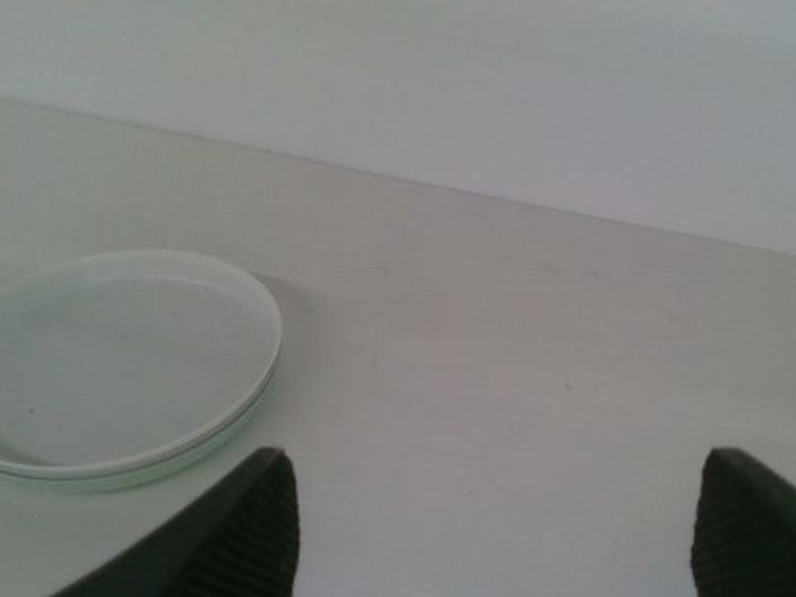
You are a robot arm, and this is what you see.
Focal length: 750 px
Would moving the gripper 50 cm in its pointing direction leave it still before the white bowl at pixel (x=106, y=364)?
nope
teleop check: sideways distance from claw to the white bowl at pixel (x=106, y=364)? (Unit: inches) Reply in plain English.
The left-right offset of the white bowl at pixel (x=106, y=364) with respect to the end effector is 8.6 in to the left.
